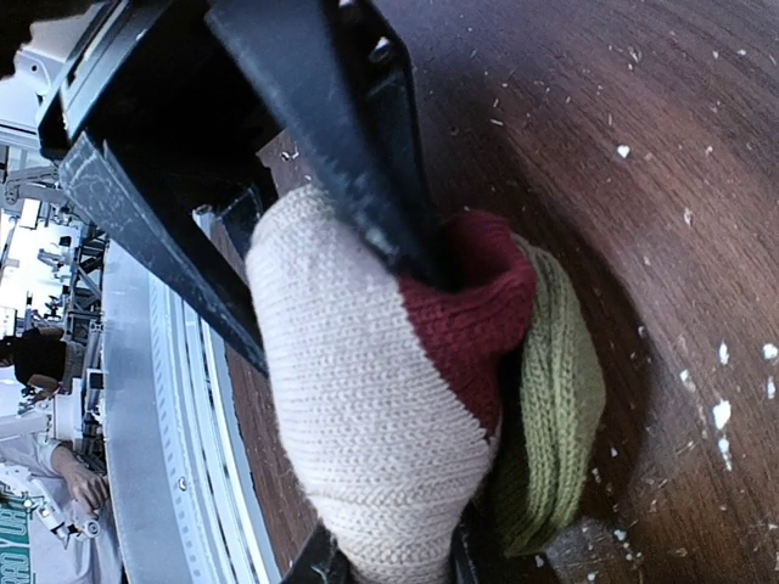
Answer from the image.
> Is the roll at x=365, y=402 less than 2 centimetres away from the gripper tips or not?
no
